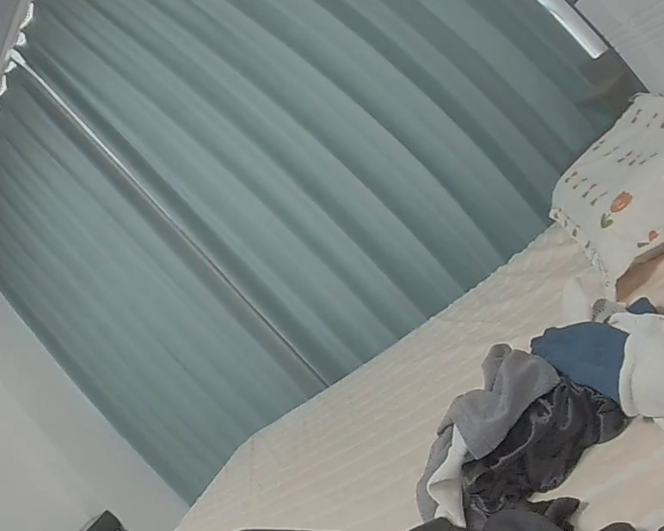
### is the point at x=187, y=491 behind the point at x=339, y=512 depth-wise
Yes.

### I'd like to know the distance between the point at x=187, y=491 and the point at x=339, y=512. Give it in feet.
About 8.2 feet apart.

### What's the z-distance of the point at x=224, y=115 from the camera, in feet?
Close to 6.2 feet.

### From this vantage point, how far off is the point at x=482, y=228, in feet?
Roughly 5.7 feet from the viewpoint.

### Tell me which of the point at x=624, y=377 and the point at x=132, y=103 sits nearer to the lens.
The point at x=624, y=377 is closest.

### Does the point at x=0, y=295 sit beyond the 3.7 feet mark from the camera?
Yes.

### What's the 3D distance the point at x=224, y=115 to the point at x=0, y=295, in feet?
Around 7.7 feet, point to point.

